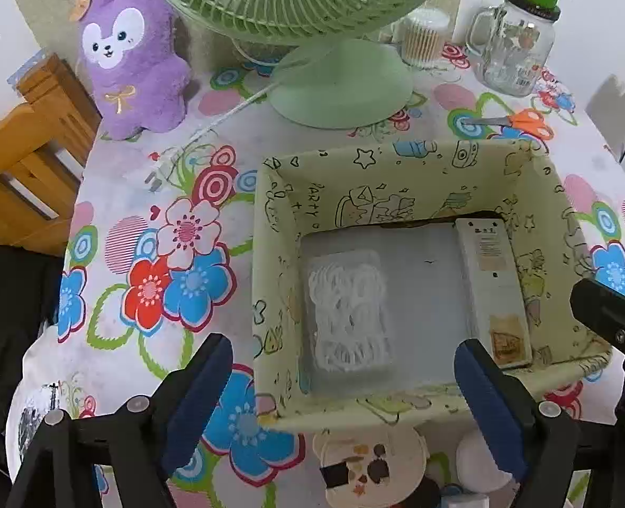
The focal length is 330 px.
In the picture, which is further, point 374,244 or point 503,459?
point 374,244

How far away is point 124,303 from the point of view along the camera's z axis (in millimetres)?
276

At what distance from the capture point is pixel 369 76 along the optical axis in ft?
1.096

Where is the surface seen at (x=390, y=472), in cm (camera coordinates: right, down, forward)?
(5.1, 15.5, 18.7)

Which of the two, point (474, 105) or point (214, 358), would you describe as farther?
point (474, 105)

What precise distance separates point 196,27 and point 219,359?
0.427 metres

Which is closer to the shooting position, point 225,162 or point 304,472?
point 304,472

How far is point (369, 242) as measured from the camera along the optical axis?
26.3 centimetres

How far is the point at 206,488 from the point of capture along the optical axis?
0.668 feet

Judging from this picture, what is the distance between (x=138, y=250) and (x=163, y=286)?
0.053 metres

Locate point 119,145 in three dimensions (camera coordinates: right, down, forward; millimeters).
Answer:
(-265, -144, 368)

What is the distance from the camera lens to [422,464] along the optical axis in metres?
0.186

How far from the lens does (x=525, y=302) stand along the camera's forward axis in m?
0.211

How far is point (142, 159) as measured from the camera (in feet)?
1.143

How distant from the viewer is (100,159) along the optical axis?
362 mm

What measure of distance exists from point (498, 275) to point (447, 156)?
10.2 cm

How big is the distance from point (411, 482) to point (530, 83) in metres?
0.452

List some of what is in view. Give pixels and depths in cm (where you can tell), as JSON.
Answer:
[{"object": "pale green fabric box", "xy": [280, 251], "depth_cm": 18.8}, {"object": "clear floss-pick case", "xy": [349, 310]}]
